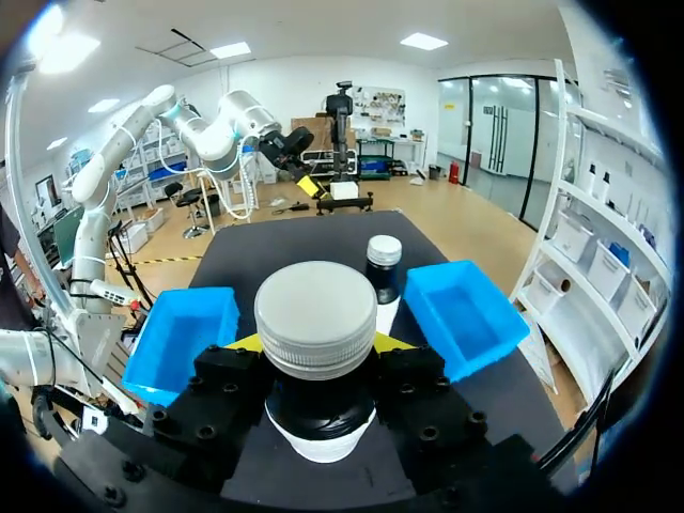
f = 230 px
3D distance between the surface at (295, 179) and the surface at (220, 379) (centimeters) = 41
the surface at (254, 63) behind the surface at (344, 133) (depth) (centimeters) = 60
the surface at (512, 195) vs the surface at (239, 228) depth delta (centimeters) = 190
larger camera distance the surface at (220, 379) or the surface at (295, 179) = surface at (295, 179)
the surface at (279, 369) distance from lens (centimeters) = 8
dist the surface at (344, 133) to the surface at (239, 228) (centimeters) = 206
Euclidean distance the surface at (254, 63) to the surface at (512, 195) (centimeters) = 497
